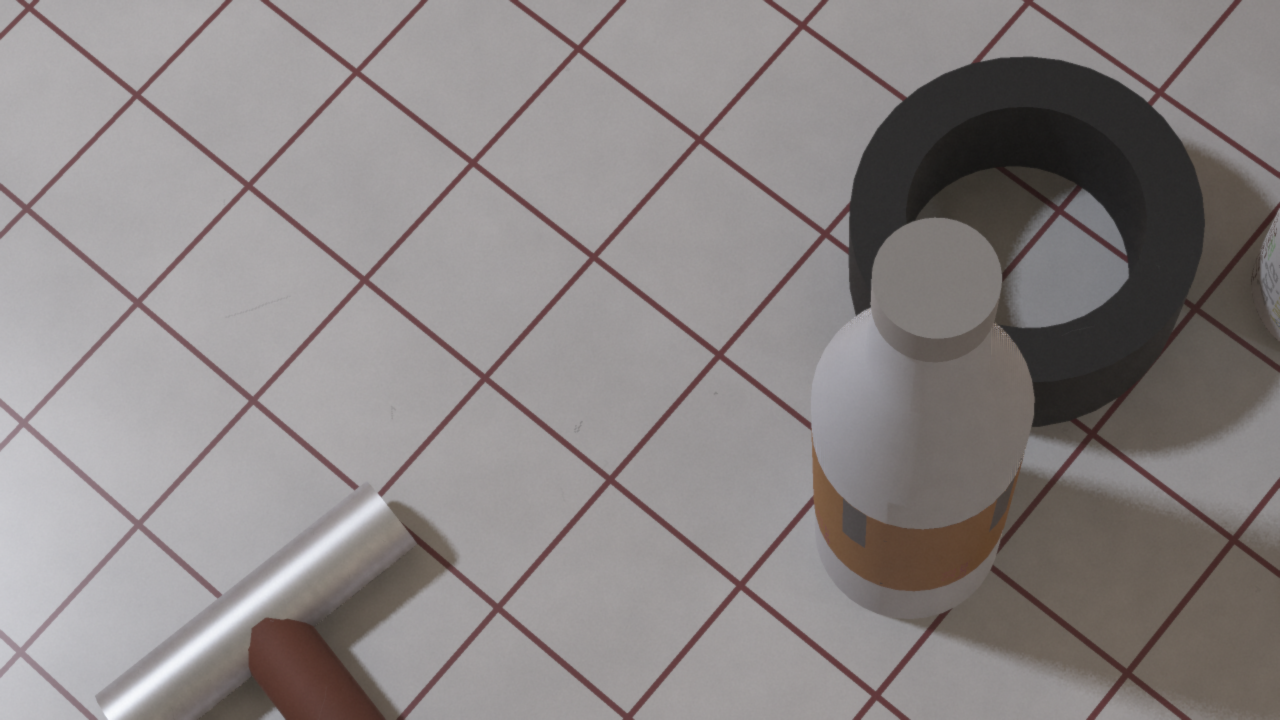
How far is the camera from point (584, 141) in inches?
31.63

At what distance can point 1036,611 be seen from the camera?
2.419ft

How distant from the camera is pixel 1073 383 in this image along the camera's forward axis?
0.718 metres

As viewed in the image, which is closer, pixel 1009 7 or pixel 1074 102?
pixel 1074 102

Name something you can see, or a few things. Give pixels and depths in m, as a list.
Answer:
- bottle [919, 426]: 0.582 m

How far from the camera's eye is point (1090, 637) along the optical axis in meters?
0.733

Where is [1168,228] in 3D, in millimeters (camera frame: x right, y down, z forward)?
(167, -42, 725)

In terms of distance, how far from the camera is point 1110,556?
741 millimetres

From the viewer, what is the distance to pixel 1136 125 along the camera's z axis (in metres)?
0.737

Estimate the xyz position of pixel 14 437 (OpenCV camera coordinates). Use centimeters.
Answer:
(-21.4, 2.7, 78.5)

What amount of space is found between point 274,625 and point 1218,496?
0.307 m

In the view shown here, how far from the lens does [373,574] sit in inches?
29.27

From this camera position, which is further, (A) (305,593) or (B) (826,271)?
(B) (826,271)

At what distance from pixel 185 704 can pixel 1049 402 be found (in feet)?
0.955

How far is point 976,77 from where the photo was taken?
0.747 meters

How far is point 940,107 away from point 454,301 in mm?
178

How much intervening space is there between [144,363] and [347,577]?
11.6 cm

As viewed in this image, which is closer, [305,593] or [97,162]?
[305,593]
